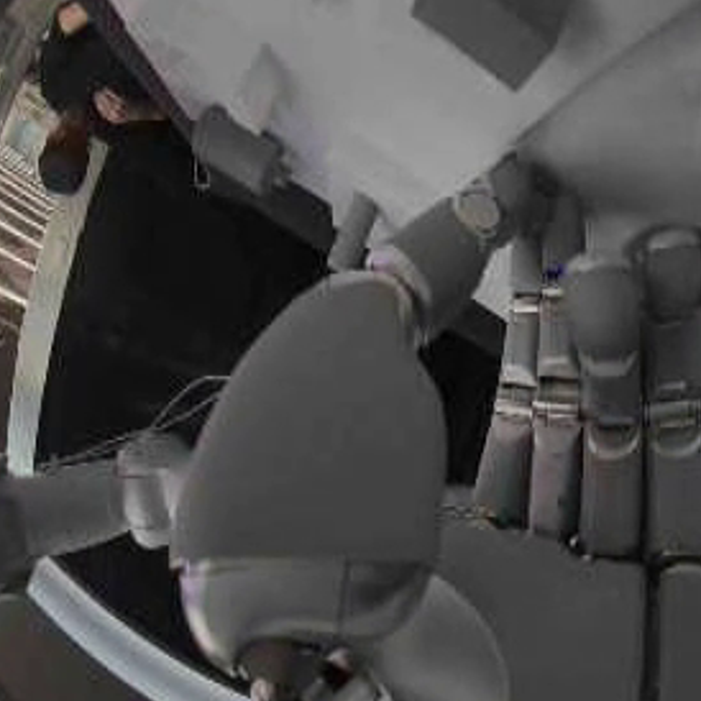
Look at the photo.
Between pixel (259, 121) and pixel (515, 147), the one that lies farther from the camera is pixel (259, 121).
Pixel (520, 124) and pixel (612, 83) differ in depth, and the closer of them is pixel (612, 83).
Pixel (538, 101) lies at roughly 7 cm from the camera.
